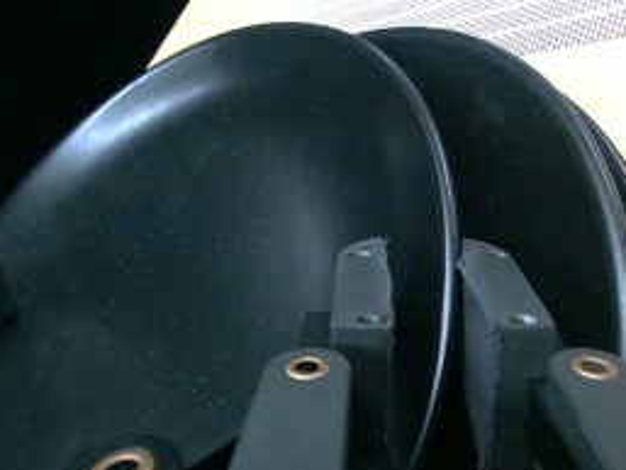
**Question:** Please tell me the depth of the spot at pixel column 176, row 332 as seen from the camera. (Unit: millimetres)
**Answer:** 191 mm

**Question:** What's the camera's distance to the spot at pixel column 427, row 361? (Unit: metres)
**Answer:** 0.09 m

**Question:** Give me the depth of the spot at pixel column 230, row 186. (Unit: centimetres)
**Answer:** 20 cm

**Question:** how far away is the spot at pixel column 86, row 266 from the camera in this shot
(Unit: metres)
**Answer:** 0.22 m

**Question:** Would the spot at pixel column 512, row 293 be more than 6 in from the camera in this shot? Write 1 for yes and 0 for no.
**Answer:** 0

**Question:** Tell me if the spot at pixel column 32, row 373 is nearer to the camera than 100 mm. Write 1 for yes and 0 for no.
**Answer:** 0

